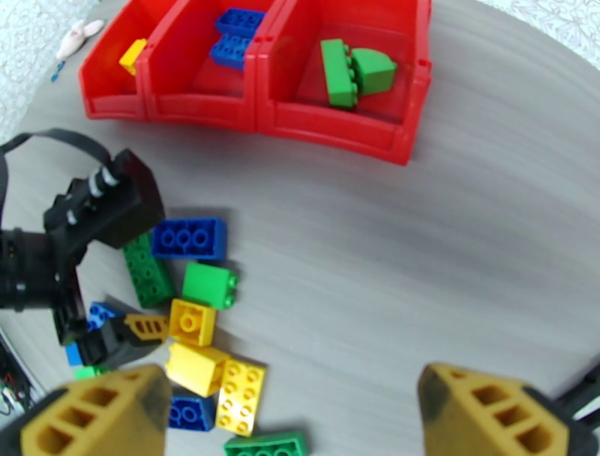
- If the photo is trimmed a little at a time from the bottom, which of the green brick at (153, 283) or the yellow brick at (242, 377) gets cut off first?
= the yellow brick
- Should a rope on the green brick at (153, 283) be pulled rightwards to centre it in the frame?
= yes
- Swiping the green brick at (153, 283) away from the gripper: right or left, from the camera's view?
= left
- If you kept only the pixel columns with index below width / 2, would the blue brick at (182, 238) still be visible?
= yes
